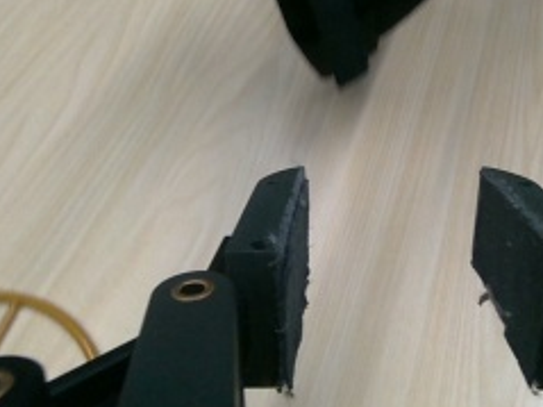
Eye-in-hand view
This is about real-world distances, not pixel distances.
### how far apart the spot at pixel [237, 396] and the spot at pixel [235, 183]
It's about 23.3 centimeters.

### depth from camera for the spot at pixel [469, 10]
It's about 32.9 centimeters away.

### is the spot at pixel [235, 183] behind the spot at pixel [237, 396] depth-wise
Yep

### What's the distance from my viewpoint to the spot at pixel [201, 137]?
Looks like 30.7 centimeters.

